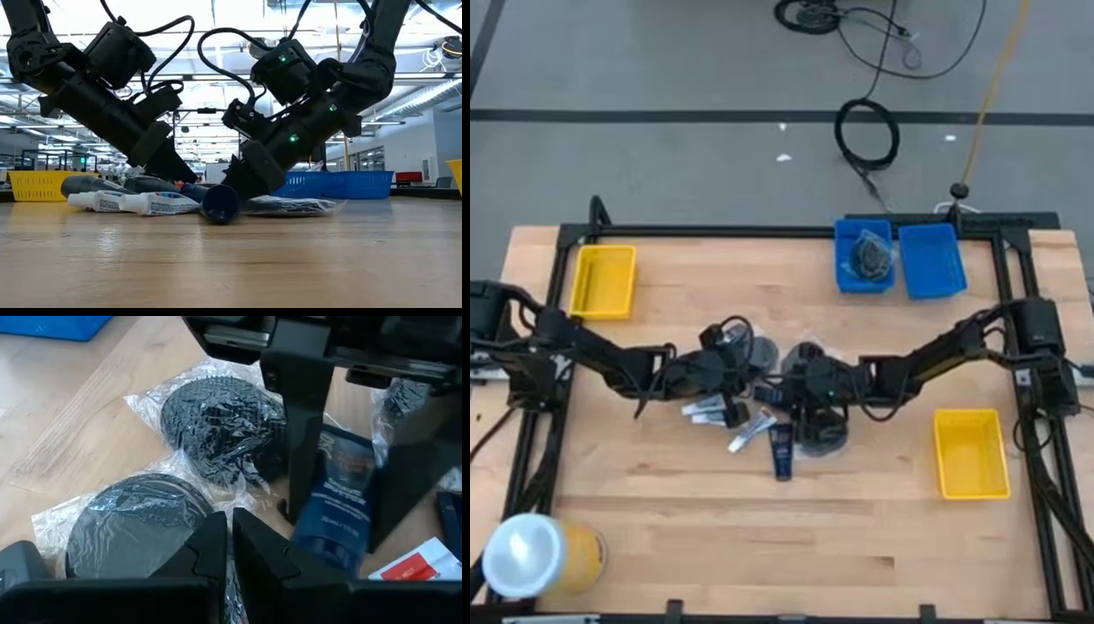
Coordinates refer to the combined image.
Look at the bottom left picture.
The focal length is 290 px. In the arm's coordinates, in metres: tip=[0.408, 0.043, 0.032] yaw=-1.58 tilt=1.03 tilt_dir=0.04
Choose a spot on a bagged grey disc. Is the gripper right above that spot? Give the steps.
Bagged grey disc: at (131, 527)
Spot straight below the gripper: (227, 553)
Gap right in the picture ≈ -0.046 m
Gap up in the picture ≈ 0.012 m
Picture right, in the arm's axes = (cos(yaw), sin(yaw)) = (cos(-1.58), sin(-1.58)) = (-0.009, -1.000)
Picture up, in the arm's axes = (-sin(yaw), cos(yaw)) = (1.000, -0.009)
Move = gap right × picture right + gap up × picture up = -0.046 × (-0.009, -1.000) + 0.012 × (1.000, -0.009) = (0.012, 0.046) m
Target = tip + move = (0.408, 0.043) + (0.012, 0.046) = (0.420, 0.089) m
Distance to move = √(0.012² + 0.046²) = 0.048 m
Lined up (within 0.02 m)? 0.048 ≥ 0.02, so no
